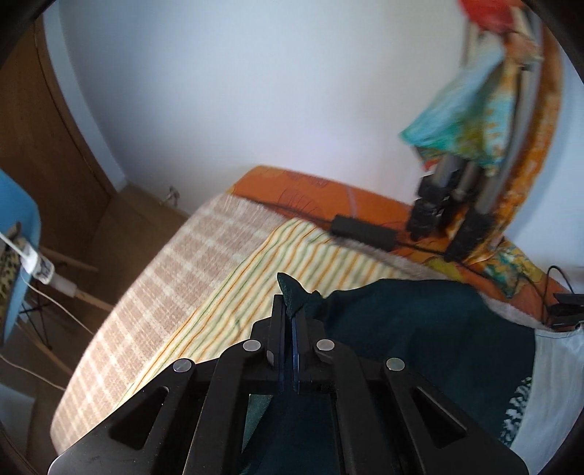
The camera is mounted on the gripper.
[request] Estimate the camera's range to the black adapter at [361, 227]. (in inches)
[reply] Relative to the camera, the black adapter at [361, 227] sits at a depth of 8.4 inches.
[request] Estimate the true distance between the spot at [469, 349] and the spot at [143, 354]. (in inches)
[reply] The real-world distance between the spot at [469, 349] and the spot at [143, 354] is approximately 11.1 inches.
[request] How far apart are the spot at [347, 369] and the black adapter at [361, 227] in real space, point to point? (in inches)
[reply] As the crow flies, the spot at [347, 369] to the black adapter at [361, 227] is 6.6 inches.
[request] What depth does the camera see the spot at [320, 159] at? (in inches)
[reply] From where the picture was taken, the spot at [320, 159] is about 10.5 inches away.
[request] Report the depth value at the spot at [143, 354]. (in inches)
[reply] The spot at [143, 354] lies at roughly 6.7 inches from the camera.
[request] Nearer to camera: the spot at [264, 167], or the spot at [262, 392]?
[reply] Of the spot at [264, 167] and the spot at [262, 392], the camera is closer to the spot at [262, 392].
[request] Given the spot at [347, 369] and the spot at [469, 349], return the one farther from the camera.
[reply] Between the spot at [347, 369] and the spot at [469, 349], the object deeper in the scene is the spot at [469, 349].
